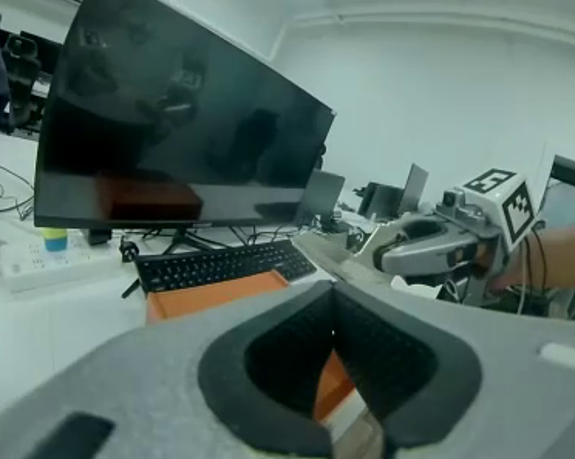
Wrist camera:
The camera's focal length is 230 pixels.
Find which of point (370,68) and point (469,217) lies farther from the camera.
Answer:
Point (370,68).
Which one's nearer, point (484,84) or point (334,84)?
Answer:
Point (484,84).
How far from the camera would you say point (377,269) is?
Answer:
~23 cm.
